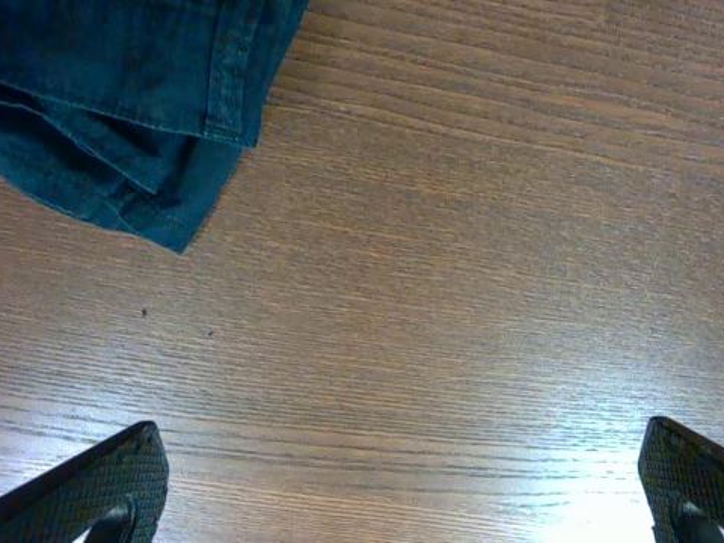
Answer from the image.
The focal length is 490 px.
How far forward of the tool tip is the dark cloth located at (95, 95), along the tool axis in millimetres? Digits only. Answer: 99
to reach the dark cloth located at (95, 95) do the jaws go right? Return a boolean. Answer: False
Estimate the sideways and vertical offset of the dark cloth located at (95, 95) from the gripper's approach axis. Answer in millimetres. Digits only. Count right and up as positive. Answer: -102, 54
